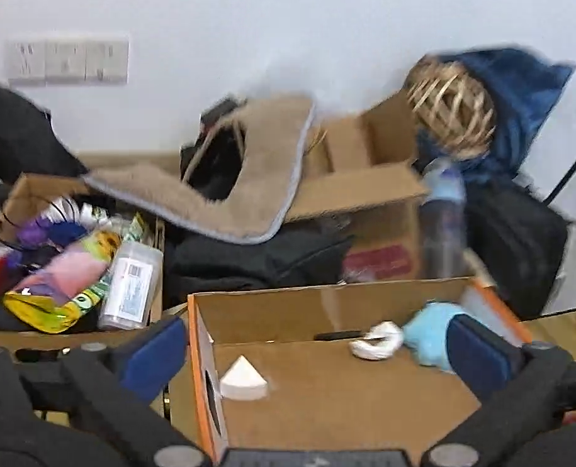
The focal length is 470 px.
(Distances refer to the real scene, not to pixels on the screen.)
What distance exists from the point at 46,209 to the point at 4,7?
466mm

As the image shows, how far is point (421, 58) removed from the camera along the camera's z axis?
90.6cm

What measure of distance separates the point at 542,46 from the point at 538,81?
0.263 m

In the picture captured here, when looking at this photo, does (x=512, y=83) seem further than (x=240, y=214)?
Yes

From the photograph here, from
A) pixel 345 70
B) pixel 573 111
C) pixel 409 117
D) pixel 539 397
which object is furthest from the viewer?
pixel 573 111

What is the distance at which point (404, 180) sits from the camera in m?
0.606

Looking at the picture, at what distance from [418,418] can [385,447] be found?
0.051 meters

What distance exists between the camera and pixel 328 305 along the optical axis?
1.617ft

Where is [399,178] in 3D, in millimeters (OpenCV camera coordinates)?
(148, -74, 612)

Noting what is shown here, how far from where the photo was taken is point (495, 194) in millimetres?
841

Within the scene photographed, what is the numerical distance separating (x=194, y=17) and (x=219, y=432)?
2.484 ft

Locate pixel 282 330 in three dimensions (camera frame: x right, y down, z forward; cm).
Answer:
(-0.6, 10.3, 49.3)

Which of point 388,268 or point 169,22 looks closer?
point 388,268

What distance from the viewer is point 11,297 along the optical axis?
38.7 centimetres

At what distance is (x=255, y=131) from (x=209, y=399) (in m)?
0.431

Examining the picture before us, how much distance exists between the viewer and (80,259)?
47.1 centimetres

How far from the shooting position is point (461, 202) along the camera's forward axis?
684 mm

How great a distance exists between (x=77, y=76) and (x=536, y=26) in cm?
107.3

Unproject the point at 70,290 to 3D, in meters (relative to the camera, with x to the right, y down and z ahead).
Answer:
(-0.211, 0.057, 0.419)

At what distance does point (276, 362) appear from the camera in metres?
0.471

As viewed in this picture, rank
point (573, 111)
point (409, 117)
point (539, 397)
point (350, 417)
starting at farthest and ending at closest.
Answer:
point (573, 111)
point (409, 117)
point (350, 417)
point (539, 397)

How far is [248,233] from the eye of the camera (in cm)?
53.5

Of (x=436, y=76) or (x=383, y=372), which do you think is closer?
(x=383, y=372)
